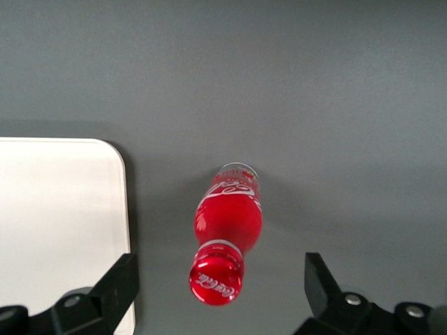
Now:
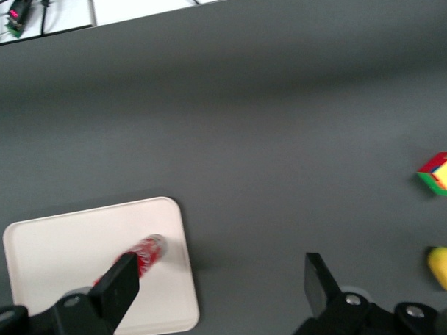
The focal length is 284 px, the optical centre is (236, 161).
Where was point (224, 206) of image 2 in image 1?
[201, 174]
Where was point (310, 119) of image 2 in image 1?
[383, 52]
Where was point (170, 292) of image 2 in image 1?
hidden
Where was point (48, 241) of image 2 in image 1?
out of view
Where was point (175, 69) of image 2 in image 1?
out of view
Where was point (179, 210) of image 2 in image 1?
[122, 166]
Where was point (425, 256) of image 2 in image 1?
out of view
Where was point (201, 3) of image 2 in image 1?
out of view
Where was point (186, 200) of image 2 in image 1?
[137, 151]
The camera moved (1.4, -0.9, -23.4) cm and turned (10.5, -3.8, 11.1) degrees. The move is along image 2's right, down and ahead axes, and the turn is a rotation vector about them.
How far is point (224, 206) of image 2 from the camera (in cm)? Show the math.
Match in image 1: (201, 174)
Lens distortion: small
Without the rotation = (201, 174) rotated by (-10.5, 3.8, -11.1) degrees = (228, 232)
Disparity in y = 232 - 206 = 26 px
Pixels from centre = 232 - 161 = 71 px
Depth = (focal length * move down - pixels from centre * move ahead) / disparity = (284 * (-0.9) - 71 * (-23.4)) / 26 = (-255.6 - (-1661.4)) / 26 = 1405.8 / 26 = 54.1 cm
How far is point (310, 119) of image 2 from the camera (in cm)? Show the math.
Match in image 1: (383, 52)
Lens distortion: small
Without the rotation = (383, 52) rotated by (-10.5, 3.8, -11.1) degrees = (379, 79)
Disparity in x = 379 - 310 = 69 px
Pixels from centre = 379 - 236 = 143 px
Depth = (focal length * move right - pixels from centre * move ahead) / disparity = (284 * 1.4 - 143 * (-23.4)) / 69 = (397.6 - (-3346.2)) / 69 = 3743.8 / 69 = 54.3 cm
